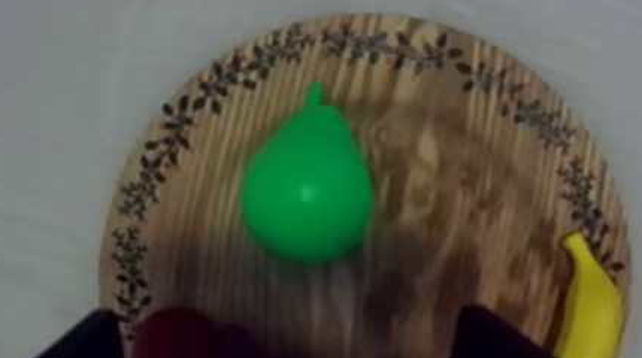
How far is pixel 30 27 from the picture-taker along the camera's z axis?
0.378m

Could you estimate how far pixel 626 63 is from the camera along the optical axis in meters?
0.328

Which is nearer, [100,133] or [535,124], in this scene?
[535,124]

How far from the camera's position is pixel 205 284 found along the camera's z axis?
1.149 ft

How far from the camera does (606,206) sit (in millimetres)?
320

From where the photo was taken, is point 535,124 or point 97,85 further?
point 97,85

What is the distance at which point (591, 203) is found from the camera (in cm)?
32.1

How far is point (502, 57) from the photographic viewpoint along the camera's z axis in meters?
0.327

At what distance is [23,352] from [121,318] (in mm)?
98

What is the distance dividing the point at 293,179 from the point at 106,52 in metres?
0.179

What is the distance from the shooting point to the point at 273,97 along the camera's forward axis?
0.347 metres

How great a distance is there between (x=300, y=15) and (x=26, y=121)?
0.208 m

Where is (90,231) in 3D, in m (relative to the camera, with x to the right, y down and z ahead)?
(-0.154, 0.034, 0.365)

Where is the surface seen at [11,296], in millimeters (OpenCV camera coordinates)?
(-224, 83, 370)

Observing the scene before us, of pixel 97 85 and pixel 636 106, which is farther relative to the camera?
pixel 97 85

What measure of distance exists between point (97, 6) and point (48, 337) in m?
0.238

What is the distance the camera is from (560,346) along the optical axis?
301mm

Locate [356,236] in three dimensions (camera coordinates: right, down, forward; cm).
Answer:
(1.8, 3.0, 30.2)

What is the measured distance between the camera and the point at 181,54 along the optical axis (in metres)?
0.363

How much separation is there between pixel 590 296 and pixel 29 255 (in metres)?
0.368

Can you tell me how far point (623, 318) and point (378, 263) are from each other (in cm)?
16.1
